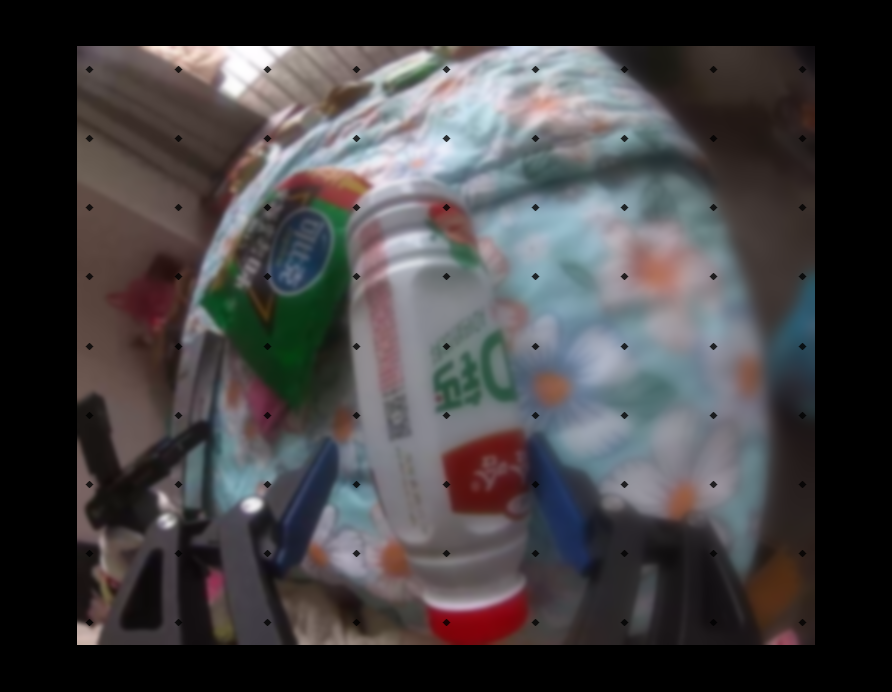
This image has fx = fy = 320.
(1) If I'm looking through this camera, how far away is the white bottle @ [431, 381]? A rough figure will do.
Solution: Maybe 81 millimeters.
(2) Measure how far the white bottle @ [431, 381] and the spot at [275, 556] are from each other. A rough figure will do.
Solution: Close to 59 millimeters.
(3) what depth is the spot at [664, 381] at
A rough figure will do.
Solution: It's 110 millimeters away.
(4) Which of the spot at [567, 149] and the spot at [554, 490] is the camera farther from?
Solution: The spot at [567, 149] is the more distant one.
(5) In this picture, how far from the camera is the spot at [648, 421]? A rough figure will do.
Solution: Roughly 108 millimeters from the viewpoint.
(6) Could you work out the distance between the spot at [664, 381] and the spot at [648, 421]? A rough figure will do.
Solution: It's about 18 millimeters.
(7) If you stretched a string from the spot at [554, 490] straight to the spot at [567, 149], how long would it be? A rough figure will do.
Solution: Best guess: 180 millimeters.
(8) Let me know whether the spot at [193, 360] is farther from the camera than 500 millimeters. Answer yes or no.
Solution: no
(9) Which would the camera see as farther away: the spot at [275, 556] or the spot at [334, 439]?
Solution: The spot at [334, 439] lies farther out.
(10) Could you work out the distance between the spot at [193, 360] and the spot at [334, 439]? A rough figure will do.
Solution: 218 millimeters or so.
